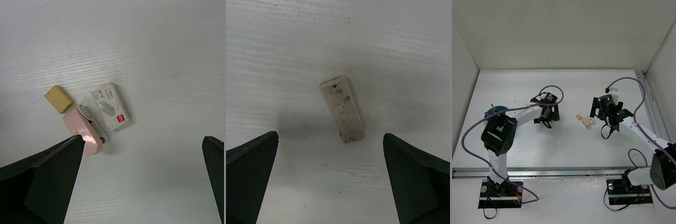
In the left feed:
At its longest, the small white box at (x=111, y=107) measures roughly 5.3 centimetres.
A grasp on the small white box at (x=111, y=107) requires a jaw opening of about 3.0 centimetres.
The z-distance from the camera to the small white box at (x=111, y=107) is 25.2 centimetres.
